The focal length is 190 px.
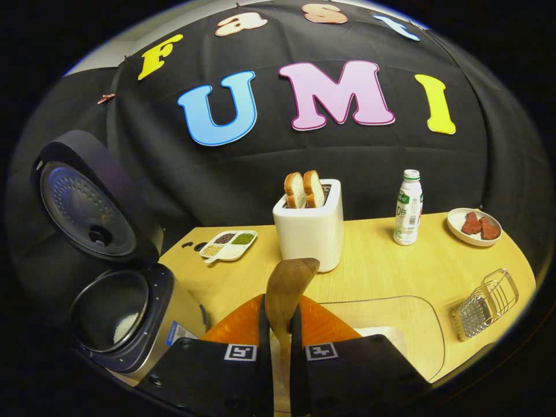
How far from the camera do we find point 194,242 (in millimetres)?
595

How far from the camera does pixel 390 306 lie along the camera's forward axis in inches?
9.21

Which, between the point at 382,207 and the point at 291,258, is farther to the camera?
the point at 382,207

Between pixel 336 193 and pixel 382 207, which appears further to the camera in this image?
pixel 382 207

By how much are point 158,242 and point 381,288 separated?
374 millimetres

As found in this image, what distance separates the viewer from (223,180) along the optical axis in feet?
2.18

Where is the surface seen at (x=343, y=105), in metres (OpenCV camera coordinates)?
(0.212, -0.382, 0.486)

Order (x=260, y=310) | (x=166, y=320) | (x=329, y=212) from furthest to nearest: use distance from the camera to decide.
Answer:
(x=329, y=212), (x=166, y=320), (x=260, y=310)

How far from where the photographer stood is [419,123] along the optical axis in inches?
17.34

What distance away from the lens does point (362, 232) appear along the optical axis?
484 mm

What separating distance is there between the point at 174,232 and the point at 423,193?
3.410ft

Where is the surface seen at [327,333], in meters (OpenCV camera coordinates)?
(0.027, 0.076, 0.076)

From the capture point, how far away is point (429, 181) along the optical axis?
0.51m

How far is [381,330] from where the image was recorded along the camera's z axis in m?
0.18

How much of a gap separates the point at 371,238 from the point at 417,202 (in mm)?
172

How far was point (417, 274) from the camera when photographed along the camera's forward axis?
277mm

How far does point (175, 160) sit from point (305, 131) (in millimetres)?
502

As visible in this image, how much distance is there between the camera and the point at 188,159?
2.099 feet

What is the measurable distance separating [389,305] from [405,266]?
0.12 metres

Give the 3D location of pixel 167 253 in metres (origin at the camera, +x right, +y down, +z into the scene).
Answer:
(-0.384, 0.174, 0.545)

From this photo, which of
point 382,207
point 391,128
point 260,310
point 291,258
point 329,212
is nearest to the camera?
point 260,310

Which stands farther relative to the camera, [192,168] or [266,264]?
[192,168]

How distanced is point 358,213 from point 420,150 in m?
0.36
